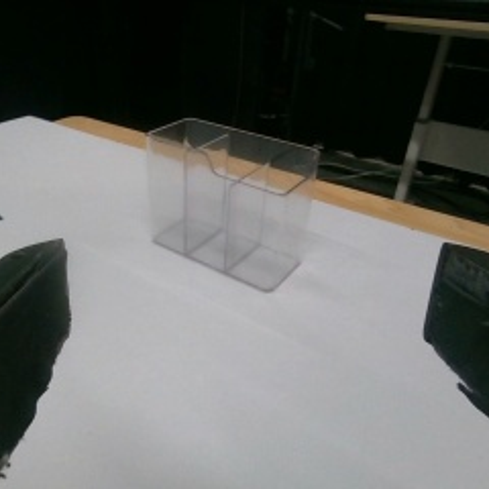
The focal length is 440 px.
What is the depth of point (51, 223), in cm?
43.1
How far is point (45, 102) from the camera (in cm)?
141.4
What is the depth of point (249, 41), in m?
1.509
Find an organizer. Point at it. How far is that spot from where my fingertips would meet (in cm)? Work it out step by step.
Where the fingertips would meet: pixel (238, 270), depth ≈ 11.2 cm
Organizer: pixel (241, 212), depth ≈ 32.9 cm
Ahead = object depth - fingertip depth = 32.9 - 11.2 = 21.7 cm
Right of the fingertips ≈ 2.0 cm
Down from the fingertips ≈ -3.0 cm
Total distance = sqrt(ahead^2 + right^2 + down^2) = sqrt(21.7^2 + 2.0^2 + (-3.0)^2) = 22.0 cm
